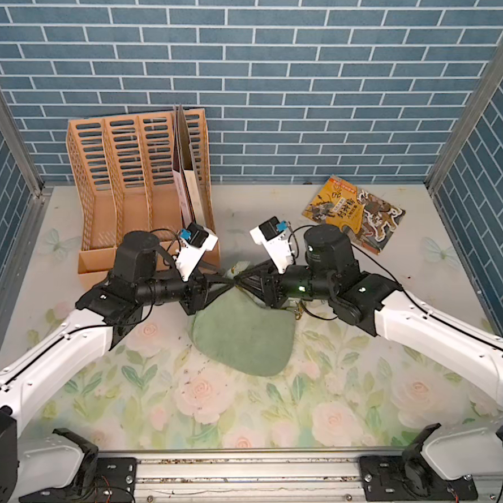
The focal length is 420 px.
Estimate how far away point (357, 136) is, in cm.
113.7
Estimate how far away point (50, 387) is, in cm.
49.3
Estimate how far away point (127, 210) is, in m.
1.170
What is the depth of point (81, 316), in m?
0.575
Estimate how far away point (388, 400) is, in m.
0.850
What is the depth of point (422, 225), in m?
1.164
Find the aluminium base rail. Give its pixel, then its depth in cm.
(179, 483), 76.2 cm
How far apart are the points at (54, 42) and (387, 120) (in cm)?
84.4
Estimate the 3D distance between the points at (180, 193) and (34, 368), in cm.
47.8
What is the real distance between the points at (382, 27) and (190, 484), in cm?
100.7
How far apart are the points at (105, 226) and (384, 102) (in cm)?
79.9
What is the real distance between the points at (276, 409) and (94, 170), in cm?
74.4
